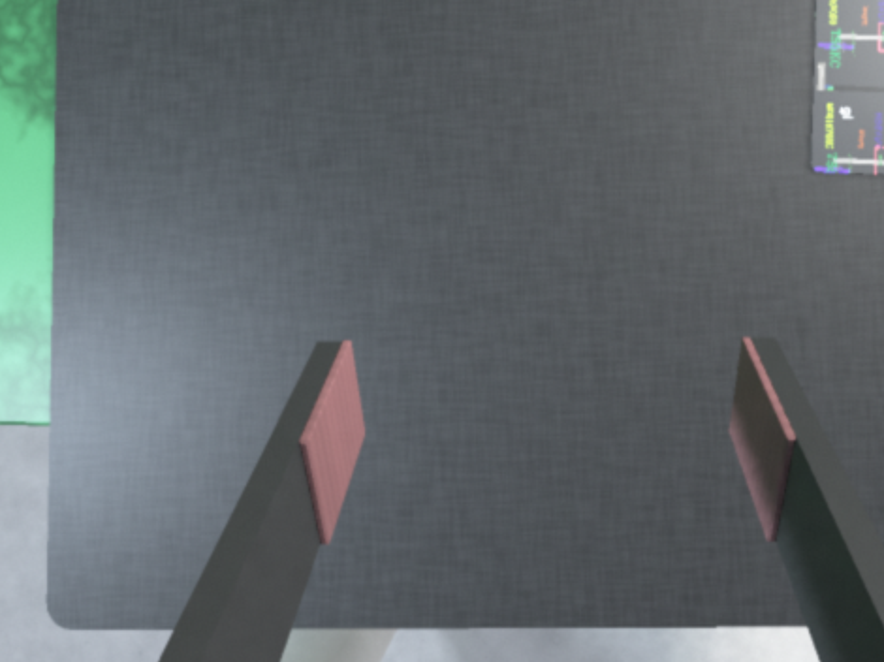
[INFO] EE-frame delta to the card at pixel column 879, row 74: Right by 14.1 cm / up by 0.9 cm / forward by 20.0 cm
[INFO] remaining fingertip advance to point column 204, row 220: 18.0 cm
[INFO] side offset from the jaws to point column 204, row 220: Left by 14.7 cm
